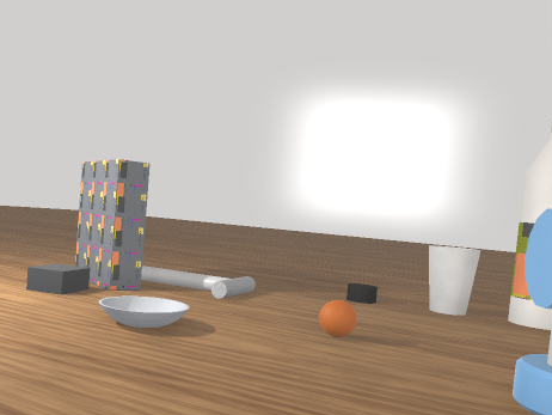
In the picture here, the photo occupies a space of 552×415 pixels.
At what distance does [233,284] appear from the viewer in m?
0.873

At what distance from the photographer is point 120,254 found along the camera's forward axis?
82.8 cm

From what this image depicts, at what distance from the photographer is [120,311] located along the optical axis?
0.569m

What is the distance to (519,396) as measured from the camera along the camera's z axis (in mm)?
456

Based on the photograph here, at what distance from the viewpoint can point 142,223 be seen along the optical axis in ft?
2.789

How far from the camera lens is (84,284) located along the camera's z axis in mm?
798

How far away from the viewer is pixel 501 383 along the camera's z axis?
1.718 ft

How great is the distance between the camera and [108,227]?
0.837 metres
